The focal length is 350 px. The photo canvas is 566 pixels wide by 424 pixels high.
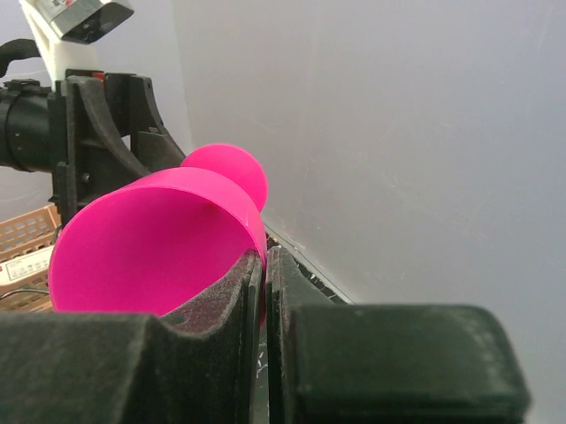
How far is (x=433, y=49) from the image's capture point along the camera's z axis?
1.347ft

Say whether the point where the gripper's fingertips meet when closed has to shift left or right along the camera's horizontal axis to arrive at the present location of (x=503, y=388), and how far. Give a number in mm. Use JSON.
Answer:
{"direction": "right", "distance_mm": 27}

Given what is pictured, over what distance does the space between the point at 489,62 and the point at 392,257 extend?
33.7 centimetres

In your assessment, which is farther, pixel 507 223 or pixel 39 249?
pixel 39 249

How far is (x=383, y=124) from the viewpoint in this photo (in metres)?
0.506

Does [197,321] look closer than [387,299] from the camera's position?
Yes

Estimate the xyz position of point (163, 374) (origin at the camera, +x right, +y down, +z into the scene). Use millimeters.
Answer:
(-13, 18, 38)

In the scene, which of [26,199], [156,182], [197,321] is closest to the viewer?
[197,321]

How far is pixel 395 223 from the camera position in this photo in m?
0.571

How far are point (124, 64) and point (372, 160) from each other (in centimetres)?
55.6

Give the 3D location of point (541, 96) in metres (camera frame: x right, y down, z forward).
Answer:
(0.267, -0.123, 0.356)

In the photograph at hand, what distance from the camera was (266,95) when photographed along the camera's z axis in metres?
0.659

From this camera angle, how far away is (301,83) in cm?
58.3

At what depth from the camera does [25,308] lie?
2.013 feet

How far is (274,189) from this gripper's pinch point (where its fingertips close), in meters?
0.631

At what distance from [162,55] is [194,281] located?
0.751 m

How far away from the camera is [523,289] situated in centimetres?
46.3

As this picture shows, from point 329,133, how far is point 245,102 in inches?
8.71

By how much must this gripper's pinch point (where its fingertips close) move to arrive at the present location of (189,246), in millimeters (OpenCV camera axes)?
(-37, -2, 17)

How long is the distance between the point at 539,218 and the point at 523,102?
5.47 inches

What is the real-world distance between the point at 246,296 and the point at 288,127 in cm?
58.9

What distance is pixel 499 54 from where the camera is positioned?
0.367m

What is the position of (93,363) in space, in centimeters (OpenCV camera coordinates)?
(-1.7, 1.3, 3.0)

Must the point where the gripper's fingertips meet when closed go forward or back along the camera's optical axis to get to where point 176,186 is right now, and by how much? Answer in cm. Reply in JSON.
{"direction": "back", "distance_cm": 2.8}

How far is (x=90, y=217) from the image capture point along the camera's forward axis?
12.7 cm

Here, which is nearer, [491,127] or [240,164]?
[240,164]

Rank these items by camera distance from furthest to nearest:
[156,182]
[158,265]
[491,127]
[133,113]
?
1. [491,127]
2. [133,113]
3. [158,265]
4. [156,182]
